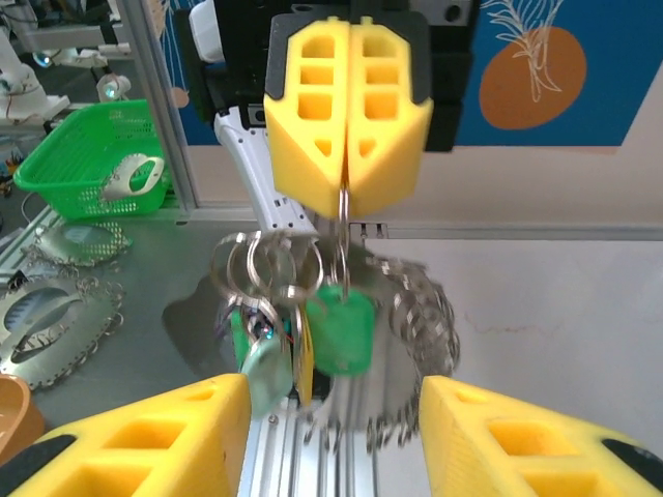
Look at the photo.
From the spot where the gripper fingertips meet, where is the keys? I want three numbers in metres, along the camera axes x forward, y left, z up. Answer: (0.035, 0.021, -0.006)
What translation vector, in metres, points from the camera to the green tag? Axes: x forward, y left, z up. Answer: (0.127, -0.004, -0.024)
